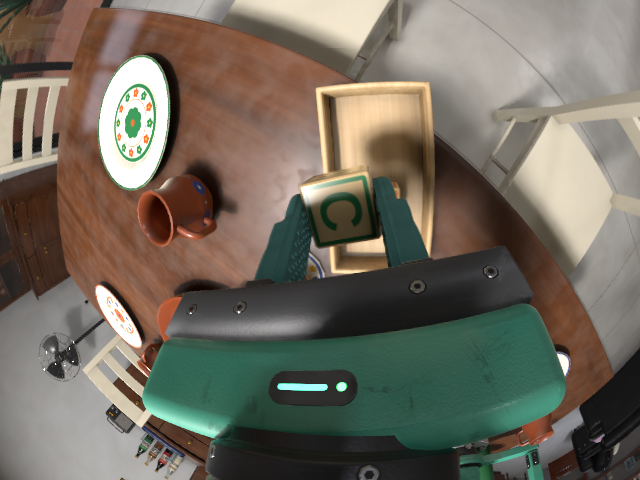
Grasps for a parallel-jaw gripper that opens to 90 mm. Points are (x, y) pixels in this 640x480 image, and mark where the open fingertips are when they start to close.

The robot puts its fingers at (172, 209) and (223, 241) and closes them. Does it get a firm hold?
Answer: Yes

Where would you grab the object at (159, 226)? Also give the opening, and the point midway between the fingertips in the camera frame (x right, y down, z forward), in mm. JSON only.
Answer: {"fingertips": [[165, 177], [183, 244]], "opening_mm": 90, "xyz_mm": [-187, -36, 273]}

